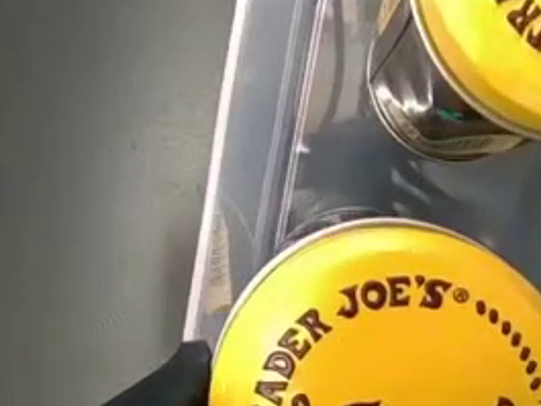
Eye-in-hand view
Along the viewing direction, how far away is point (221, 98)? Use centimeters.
19.5
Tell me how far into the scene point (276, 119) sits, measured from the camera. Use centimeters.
19.3
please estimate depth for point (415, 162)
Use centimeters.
19.0
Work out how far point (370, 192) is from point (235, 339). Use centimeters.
11.5
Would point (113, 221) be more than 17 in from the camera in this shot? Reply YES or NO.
NO
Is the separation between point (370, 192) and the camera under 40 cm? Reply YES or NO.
YES
